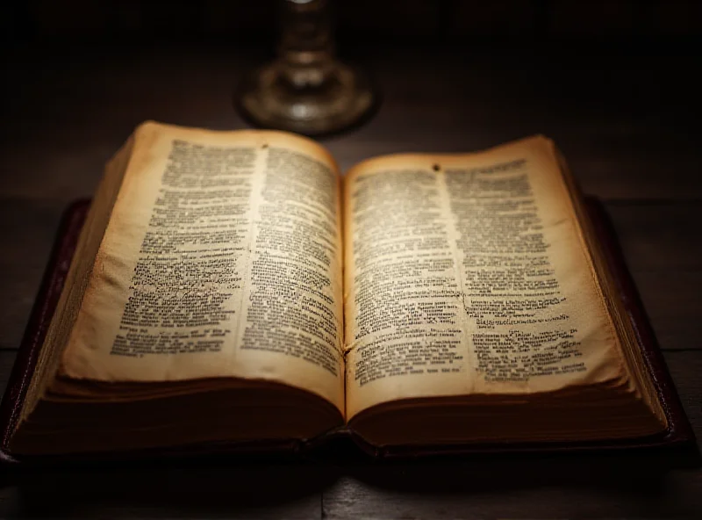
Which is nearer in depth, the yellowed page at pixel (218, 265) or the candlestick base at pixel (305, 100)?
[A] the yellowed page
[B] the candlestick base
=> A
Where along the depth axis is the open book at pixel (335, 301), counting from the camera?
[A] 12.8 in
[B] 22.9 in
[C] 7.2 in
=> B
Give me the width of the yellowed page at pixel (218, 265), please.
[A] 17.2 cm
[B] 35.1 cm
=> A
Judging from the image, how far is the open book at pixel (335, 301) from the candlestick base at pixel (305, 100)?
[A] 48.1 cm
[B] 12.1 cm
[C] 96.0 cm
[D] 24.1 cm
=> D
